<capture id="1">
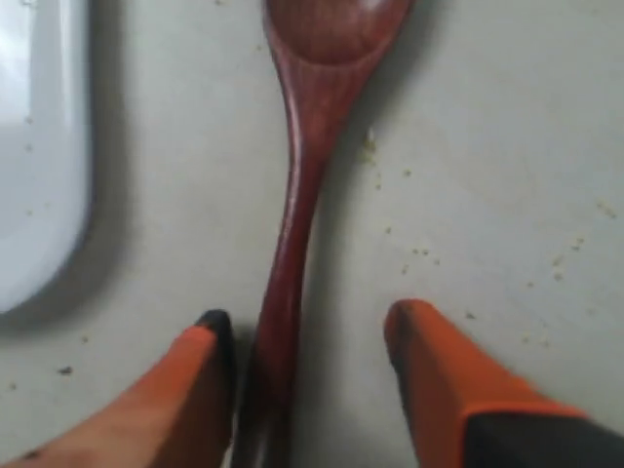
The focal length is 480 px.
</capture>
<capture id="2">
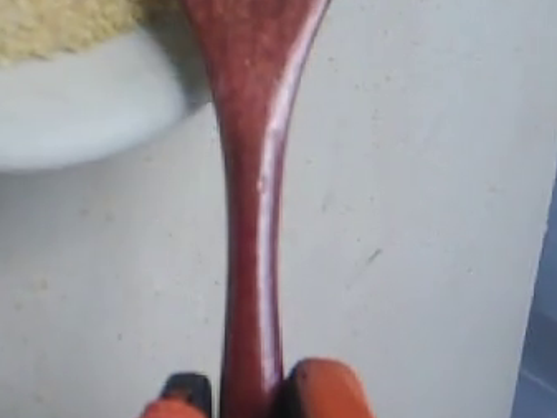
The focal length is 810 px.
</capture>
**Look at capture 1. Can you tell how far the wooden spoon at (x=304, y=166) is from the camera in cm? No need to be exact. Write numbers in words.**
Eleven centimetres.

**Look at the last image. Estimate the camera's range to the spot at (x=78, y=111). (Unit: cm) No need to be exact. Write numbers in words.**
Twelve centimetres.

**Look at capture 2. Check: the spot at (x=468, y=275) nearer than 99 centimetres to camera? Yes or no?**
Yes.

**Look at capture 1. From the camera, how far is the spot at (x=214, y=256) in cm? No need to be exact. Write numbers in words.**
Thirteen centimetres.

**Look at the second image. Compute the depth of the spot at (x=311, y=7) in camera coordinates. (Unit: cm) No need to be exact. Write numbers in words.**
Twelve centimetres.

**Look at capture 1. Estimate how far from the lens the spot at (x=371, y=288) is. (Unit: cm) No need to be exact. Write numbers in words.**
Thirteen centimetres.

